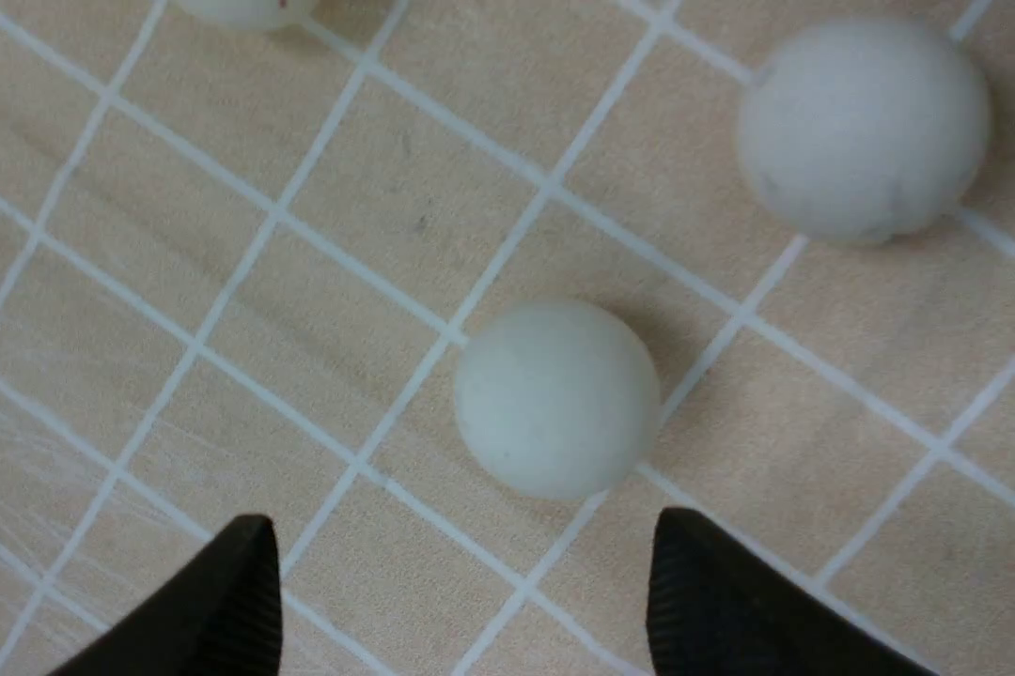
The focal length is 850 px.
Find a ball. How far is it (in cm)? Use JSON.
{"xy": [557, 386], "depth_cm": 15.2}
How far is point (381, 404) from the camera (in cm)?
19.6
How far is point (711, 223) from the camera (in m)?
0.176
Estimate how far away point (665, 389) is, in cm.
18.4
